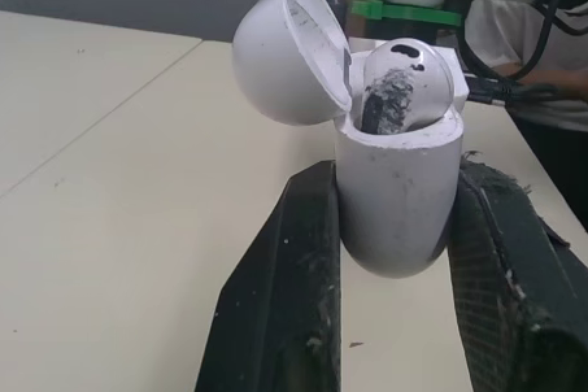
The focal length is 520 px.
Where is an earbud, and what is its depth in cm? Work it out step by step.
Pixel: (409, 86)
Opposite edges: (365, 86), (452, 86)
Size in the image = 452 - 365 = 87 px
Physical size ≈ 1.4 cm
Distance from the camera = focal length · physical size / size in the image = 520 · 1.4 / 87 = 8.4 cm
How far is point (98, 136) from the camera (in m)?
0.406
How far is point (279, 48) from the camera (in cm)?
7.9
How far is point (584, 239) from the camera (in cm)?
37.2
